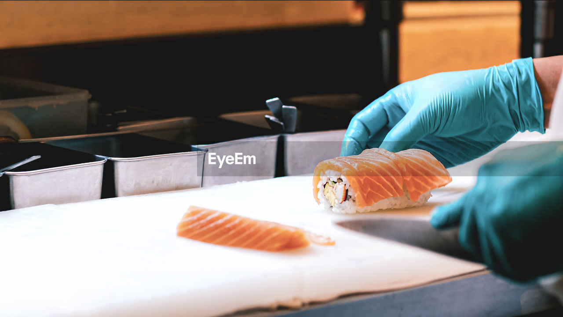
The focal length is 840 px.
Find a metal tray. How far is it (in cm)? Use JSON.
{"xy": [142, 163], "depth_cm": 75.4}
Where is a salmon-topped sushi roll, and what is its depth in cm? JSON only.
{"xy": [377, 180], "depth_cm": 71.4}
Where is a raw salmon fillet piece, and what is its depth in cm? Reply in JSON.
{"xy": [243, 232], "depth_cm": 65.4}
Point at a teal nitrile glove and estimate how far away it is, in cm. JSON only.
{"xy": [452, 114], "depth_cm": 81.5}
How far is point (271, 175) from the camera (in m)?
0.831
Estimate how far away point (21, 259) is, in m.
0.630
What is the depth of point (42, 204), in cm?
73.3
